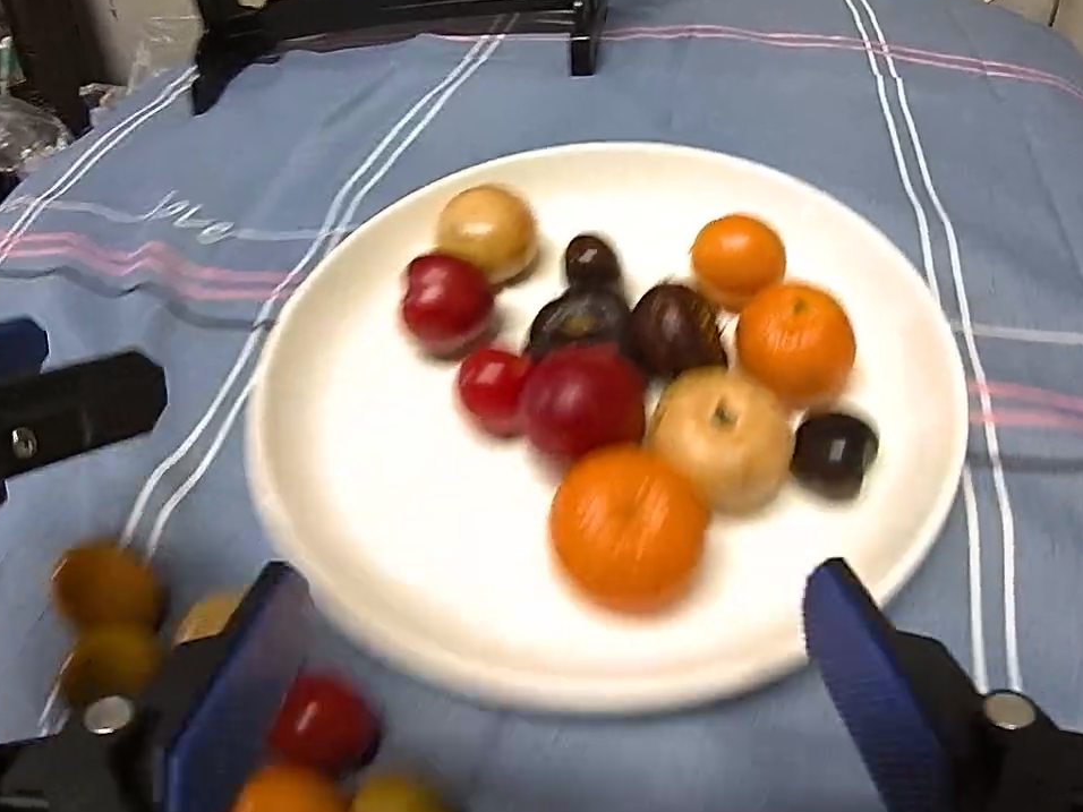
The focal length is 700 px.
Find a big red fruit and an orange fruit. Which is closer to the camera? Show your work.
Big red fruit: pixel (585, 395), depth ≈ 20.6 cm
Orange fruit: pixel (629, 529), depth ≈ 18.0 cm
Comparison: 18.0 < 20.6
Closer to the camera: orange fruit
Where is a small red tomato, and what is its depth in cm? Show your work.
Pixel: (491, 381)
Edge pixels: (486, 432), (495, 347)
Size in pixels = √((495 − 486)² + (432 − 347)²) = 85 px
Real size ≈ 2.9 cm
Distance from the camera = focal length × real size / size in pixels = 700 × 2.9 / 85 = 23.9 cm
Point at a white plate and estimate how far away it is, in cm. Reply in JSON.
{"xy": [409, 519], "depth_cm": 23.1}
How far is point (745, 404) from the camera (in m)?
0.21
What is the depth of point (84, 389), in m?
0.11
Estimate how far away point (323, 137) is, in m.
0.42
